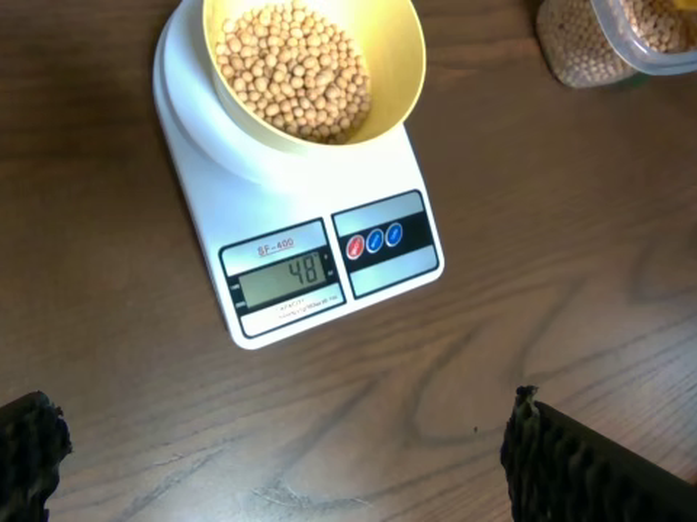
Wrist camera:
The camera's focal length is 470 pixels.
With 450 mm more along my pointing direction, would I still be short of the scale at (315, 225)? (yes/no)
No
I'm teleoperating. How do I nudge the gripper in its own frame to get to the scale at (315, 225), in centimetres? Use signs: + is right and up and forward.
[1.7, -3.5, 19.6]
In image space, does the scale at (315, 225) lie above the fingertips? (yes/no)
Yes
